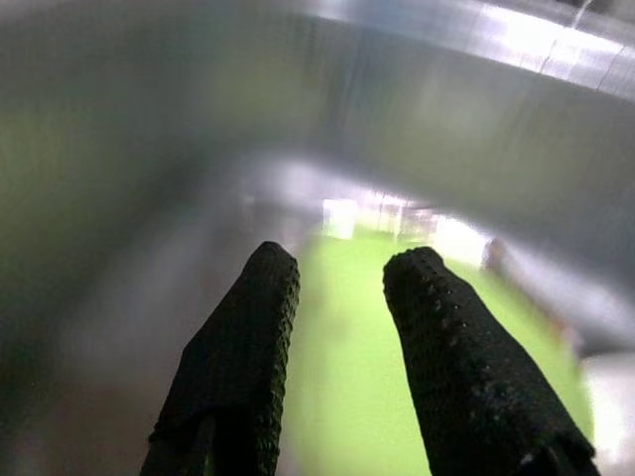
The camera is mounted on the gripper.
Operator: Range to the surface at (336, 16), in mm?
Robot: 261
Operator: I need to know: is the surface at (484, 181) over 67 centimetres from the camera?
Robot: No.
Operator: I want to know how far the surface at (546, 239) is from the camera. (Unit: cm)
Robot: 33.2
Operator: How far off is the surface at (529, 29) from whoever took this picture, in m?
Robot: 0.242
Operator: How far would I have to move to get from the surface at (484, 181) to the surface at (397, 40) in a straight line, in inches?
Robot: 5.2
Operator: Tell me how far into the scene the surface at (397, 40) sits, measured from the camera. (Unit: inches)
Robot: 10.4
